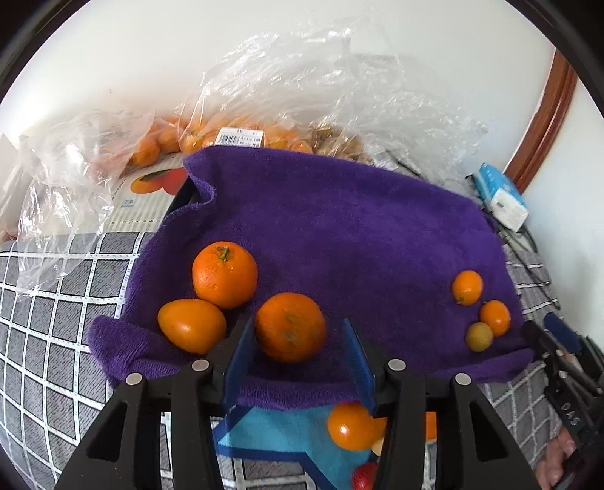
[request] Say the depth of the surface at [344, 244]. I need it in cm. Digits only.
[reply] 19
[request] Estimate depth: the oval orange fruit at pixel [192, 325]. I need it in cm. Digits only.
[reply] 11
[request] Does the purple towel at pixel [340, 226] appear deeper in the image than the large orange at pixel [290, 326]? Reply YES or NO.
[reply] YES
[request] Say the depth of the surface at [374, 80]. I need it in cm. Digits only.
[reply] 24
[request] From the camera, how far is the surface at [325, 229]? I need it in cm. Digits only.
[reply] 20
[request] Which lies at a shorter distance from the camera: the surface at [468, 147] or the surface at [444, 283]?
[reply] surface at [444, 283]
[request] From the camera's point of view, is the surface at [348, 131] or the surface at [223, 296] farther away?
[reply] surface at [348, 131]
